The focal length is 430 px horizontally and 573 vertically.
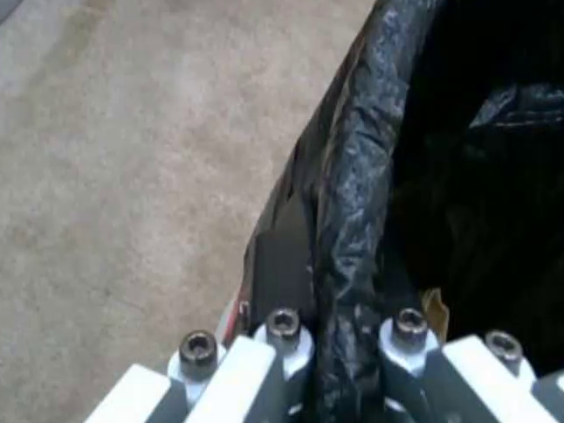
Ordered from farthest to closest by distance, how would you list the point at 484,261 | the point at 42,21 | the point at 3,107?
the point at 42,21, the point at 3,107, the point at 484,261

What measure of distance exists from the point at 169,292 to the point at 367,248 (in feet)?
1.371

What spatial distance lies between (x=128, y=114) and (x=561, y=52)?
566 mm

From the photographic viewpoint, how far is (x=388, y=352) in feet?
0.289

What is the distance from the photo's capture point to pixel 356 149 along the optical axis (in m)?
0.105

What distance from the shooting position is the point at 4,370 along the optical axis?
387 millimetres

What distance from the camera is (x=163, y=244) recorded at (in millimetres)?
517

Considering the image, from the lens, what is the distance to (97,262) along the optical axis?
18.77 inches

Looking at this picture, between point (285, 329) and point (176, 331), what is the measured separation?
1.291ft

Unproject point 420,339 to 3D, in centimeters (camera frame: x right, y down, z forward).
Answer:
(2.9, 2.0, 8.8)

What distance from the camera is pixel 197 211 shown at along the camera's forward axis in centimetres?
56.1

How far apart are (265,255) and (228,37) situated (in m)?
0.770

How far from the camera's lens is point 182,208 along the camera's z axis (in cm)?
55.7

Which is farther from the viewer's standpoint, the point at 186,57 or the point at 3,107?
the point at 186,57

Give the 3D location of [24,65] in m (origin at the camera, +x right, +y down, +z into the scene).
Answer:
(-0.372, -0.157, 0.614)

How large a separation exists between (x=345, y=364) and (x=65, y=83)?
0.649m

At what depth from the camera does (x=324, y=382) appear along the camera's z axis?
3.47 inches

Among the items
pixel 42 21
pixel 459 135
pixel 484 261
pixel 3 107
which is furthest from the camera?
pixel 42 21

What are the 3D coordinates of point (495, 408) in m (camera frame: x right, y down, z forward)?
(0.035, 0.024, 0.068)

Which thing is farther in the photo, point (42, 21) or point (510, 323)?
point (42, 21)

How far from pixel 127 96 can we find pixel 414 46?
1.970ft

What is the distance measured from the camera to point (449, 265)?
0.239 metres

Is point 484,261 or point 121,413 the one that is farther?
point 484,261
